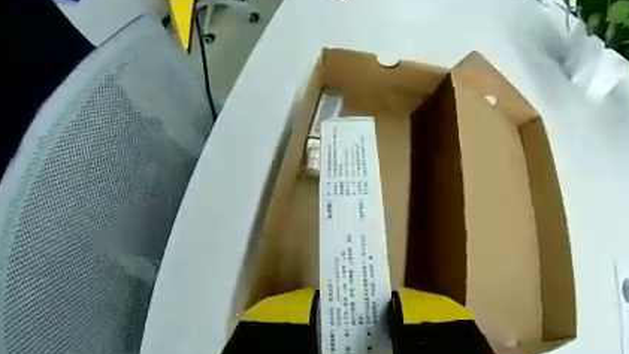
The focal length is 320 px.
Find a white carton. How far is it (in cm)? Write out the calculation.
Position in the image: (353, 256)
Opposite edges: (318, 245), (386, 244)
Size in the image = sqrt((386 - 318)^2 + (245 - 244)^2) = 68 px
True size ≈ 2.7 cm
Distance from the camera = focal length * true size / size in the image = 320 * 2.7 / 68 = 12.7 cm
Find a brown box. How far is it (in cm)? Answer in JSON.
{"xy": [477, 229], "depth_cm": 24.6}
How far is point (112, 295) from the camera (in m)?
0.238
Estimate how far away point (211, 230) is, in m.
0.302
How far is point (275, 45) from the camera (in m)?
0.489
